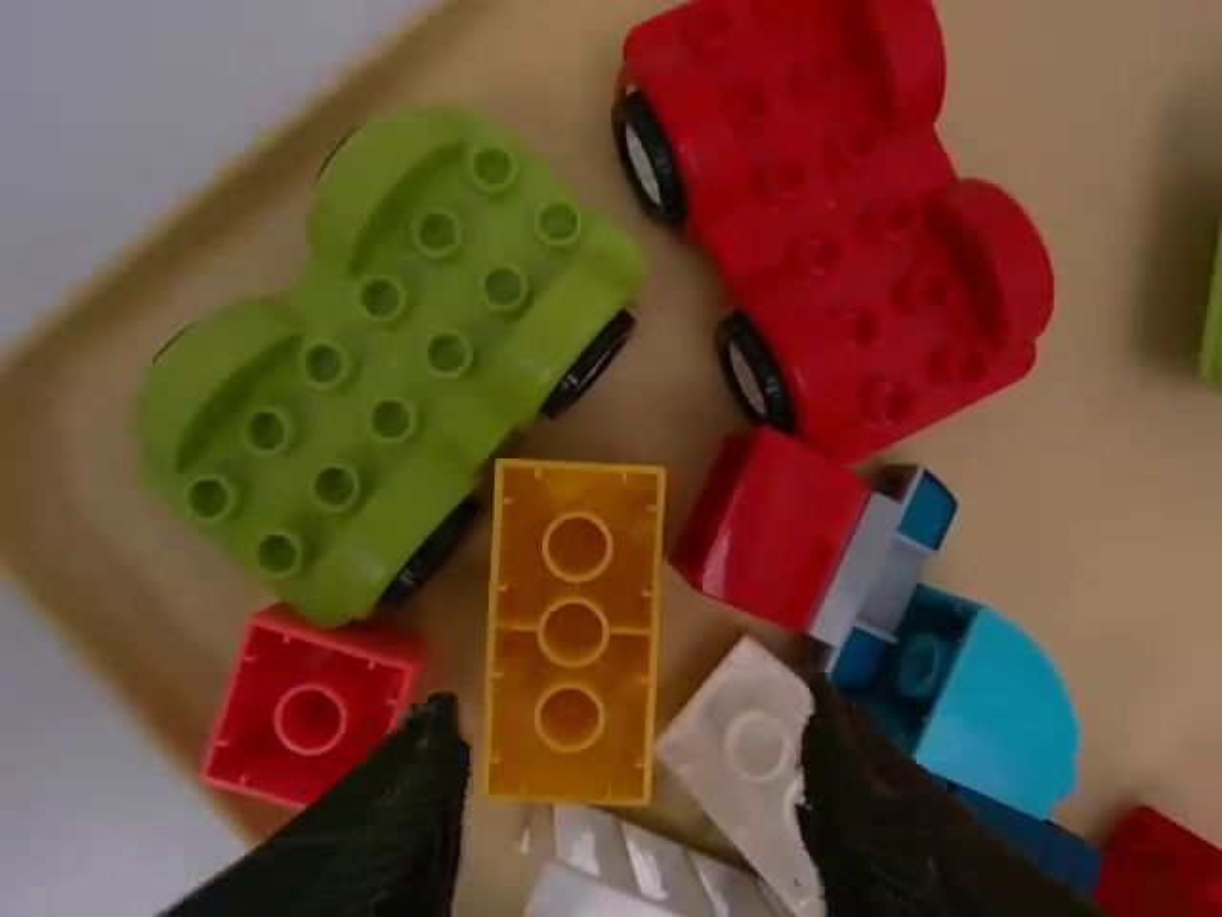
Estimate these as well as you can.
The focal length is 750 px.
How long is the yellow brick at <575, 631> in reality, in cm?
6.4 cm
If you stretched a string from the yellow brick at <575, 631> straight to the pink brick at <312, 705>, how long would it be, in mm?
53 mm
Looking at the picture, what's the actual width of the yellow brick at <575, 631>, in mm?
32 mm
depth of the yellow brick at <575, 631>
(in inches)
5.6 in
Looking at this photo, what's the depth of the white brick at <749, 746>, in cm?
14.6 cm
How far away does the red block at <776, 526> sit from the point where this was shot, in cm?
14.1 cm
